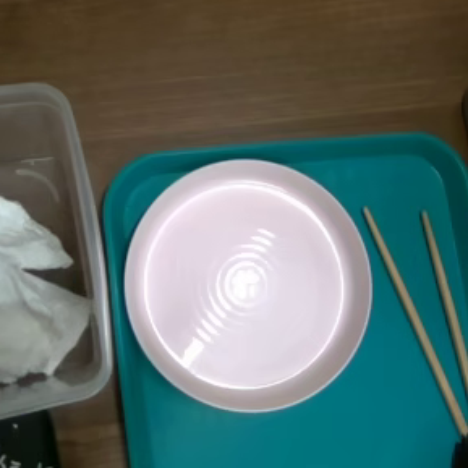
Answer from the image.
<question>What is the Euclidean distance between the plate located at (246,279) and the thin wooden chopstick located at (381,245) (mm)?</question>
<answer>119 millimetres.</answer>
<question>Not the length, the width: how wide is the plate located at (246,279) (mm)?</question>
<answer>186 millimetres.</answer>
